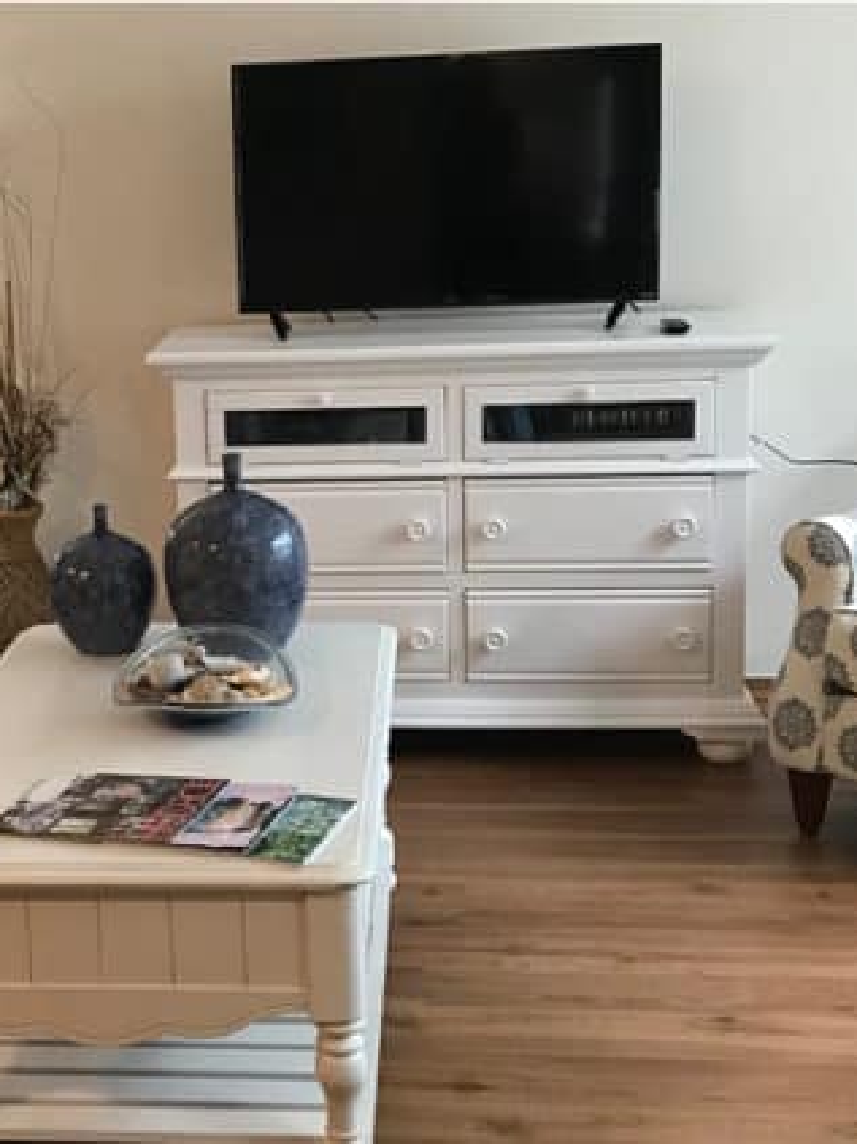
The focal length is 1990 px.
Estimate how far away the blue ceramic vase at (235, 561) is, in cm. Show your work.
Edges: (235, 451), (235, 627)
Real size ≈ 26.7 cm
Size in pixels = 627 - 451 = 176 px
Distance from the camera = focal length · real size / size in pixels = 1990 · 26.7 / 176 = 301.9 cm
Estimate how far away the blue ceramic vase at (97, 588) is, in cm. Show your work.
Edges: (102, 503), (102, 657)
Real size ≈ 23.5 cm
Size in pixels = 657 - 503 = 154 px
Distance from the camera = focal length · real size / size in pixels = 1990 · 23.5 / 154 = 303.7 cm
